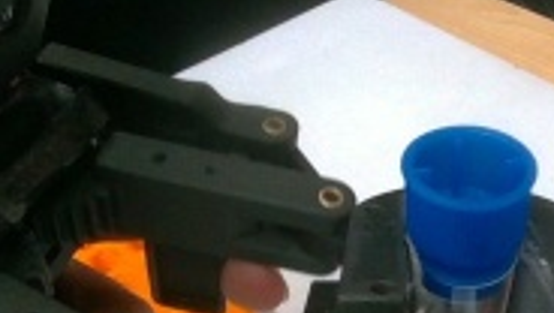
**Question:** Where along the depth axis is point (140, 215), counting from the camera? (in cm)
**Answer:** 14.1 centimetres.

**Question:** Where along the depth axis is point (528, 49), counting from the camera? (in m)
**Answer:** Looks like 0.522 metres.

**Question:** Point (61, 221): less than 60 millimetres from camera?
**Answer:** no

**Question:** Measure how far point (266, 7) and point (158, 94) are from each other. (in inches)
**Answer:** Just about 46.7 inches.

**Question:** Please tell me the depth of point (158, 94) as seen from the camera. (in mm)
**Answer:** It's 149 millimetres away.

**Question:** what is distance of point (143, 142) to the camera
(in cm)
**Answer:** I'd estimate 14.1 centimetres.

